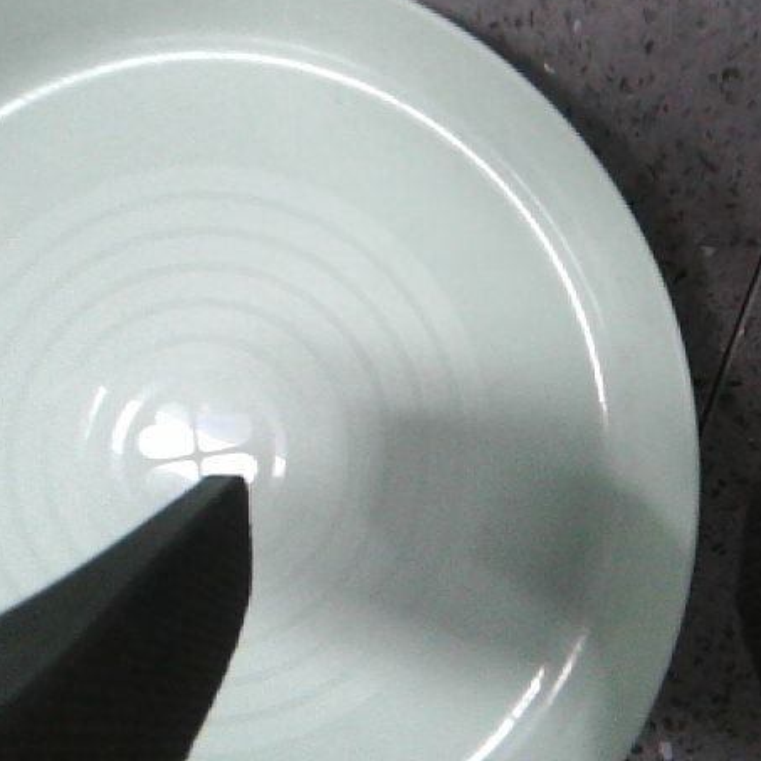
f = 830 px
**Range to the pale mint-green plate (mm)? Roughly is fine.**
170

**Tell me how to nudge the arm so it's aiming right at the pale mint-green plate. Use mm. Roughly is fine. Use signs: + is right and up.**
(-41, 26)

